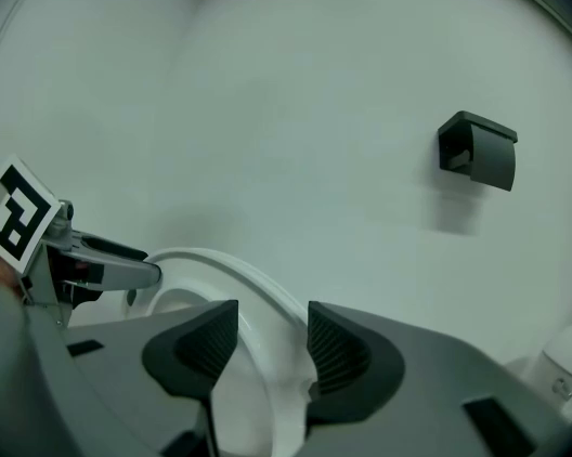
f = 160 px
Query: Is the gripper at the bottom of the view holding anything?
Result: No, its jaws look open and empty
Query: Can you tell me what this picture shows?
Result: A wrist-level view of dark gripper jaws near a white toilet seat, with another gripper bearing a black-and-white marker at the left and a dark toilet paper holder on a pale wall.
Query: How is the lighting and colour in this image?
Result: Dim, with a greenish tint
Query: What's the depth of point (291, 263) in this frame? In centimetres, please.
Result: Roughly 42.7 centimetres.
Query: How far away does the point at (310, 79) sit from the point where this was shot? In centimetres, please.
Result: Looks like 34.7 centimetres.
